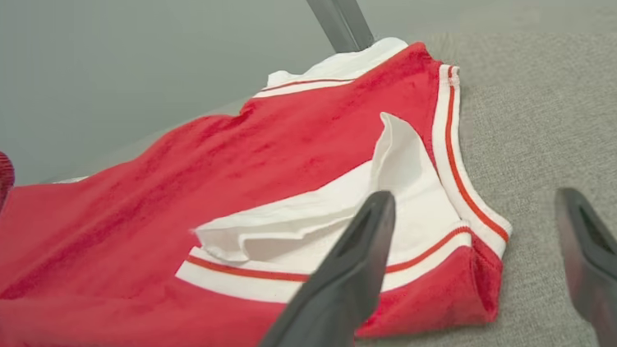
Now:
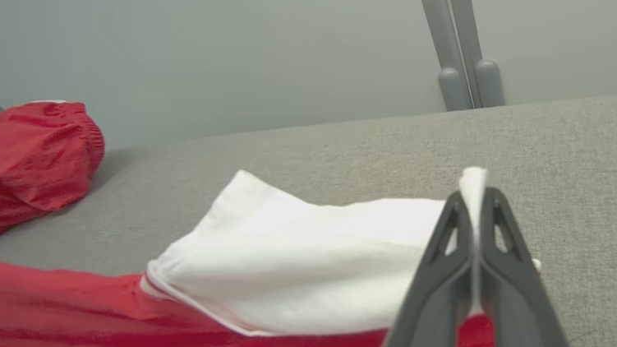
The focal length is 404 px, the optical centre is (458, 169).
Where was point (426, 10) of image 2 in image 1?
[310, 1]
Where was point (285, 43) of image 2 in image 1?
[179, 62]
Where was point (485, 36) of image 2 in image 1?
[370, 15]
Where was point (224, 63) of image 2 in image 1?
[119, 99]
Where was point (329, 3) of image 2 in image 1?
[214, 13]
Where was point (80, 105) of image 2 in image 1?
out of view
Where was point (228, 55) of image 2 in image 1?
[122, 89]
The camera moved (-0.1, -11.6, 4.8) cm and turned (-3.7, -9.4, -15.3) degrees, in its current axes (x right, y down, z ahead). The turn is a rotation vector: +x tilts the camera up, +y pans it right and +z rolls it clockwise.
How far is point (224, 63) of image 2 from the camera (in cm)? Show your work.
Match in image 1: (119, 99)
Lens distortion: too large to triangulate
Depth ≈ 69.0 cm
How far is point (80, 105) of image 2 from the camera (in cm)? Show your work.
Match in image 1: out of view, so can't triangulate
Depth ≈ 42.9 cm
